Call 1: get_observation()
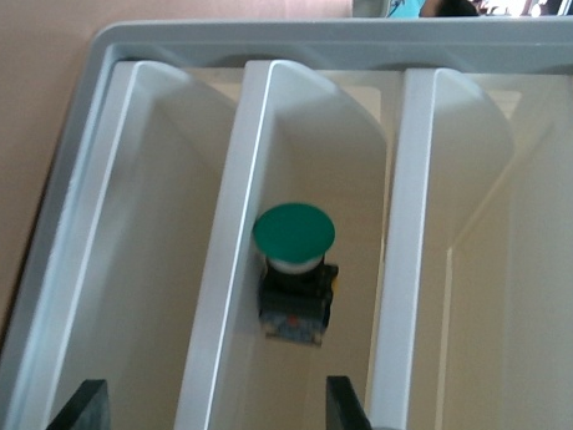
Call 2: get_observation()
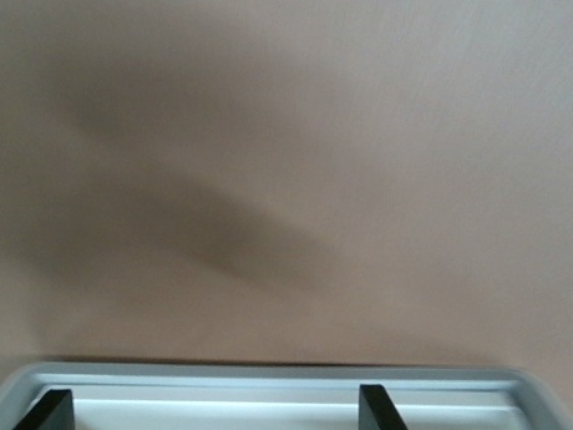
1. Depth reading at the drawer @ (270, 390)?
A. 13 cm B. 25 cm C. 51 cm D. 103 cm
B. 25 cm
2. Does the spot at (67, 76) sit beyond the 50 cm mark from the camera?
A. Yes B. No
B. No
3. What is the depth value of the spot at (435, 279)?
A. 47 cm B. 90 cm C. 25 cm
C. 25 cm
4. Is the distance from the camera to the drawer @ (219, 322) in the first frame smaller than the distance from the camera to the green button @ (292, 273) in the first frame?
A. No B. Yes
B. Yes
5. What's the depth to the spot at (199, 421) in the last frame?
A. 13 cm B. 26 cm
B. 26 cm
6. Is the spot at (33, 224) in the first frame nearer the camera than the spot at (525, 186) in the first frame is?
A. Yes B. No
A. Yes
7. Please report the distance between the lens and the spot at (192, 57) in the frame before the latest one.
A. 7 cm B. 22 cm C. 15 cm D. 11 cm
B. 22 cm
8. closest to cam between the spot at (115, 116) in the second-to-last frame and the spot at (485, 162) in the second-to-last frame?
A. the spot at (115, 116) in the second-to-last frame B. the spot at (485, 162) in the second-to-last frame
A. the spot at (115, 116) in the second-to-last frame
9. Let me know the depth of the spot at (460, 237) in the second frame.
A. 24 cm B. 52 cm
A. 24 cm
